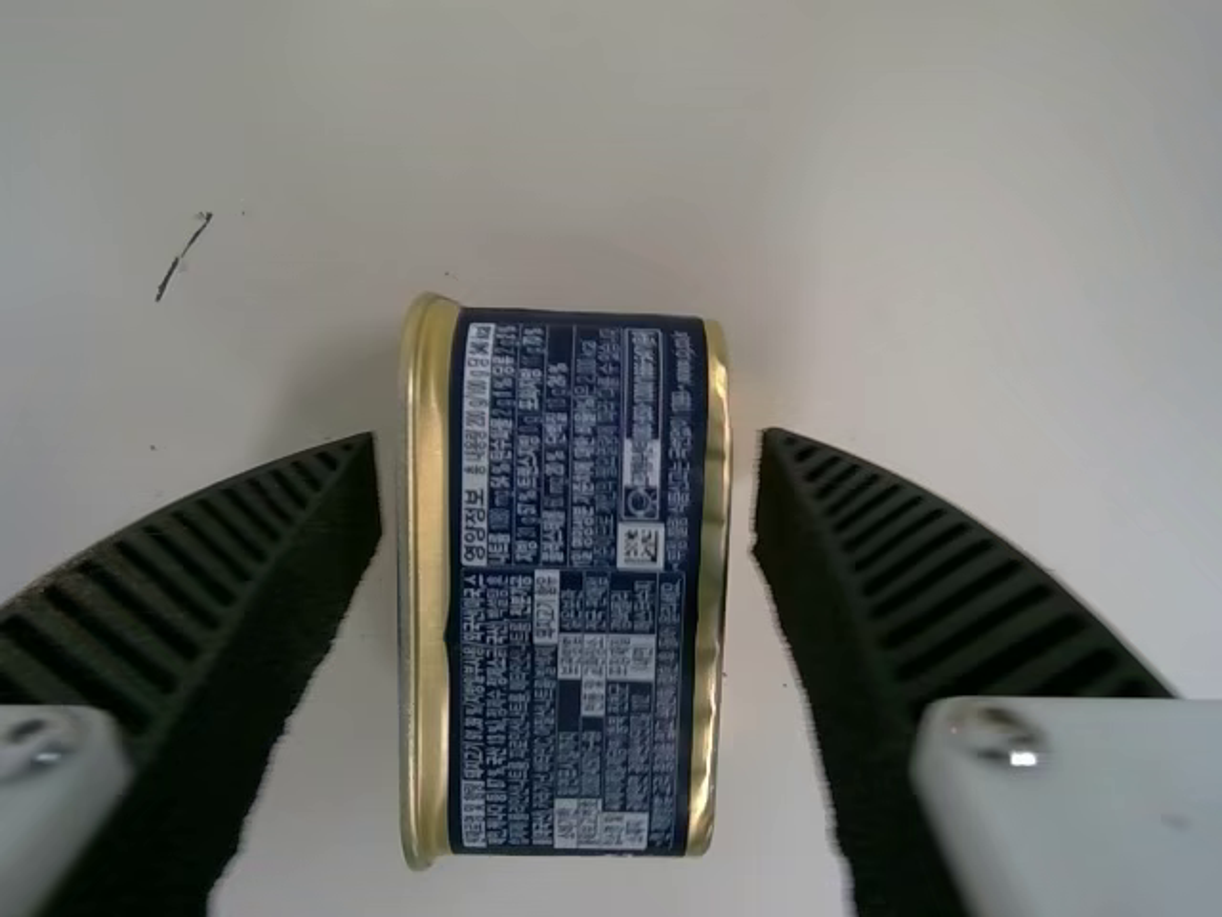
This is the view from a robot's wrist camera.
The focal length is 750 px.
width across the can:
5.2 cm
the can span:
9.1 cm
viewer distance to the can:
12.0 cm
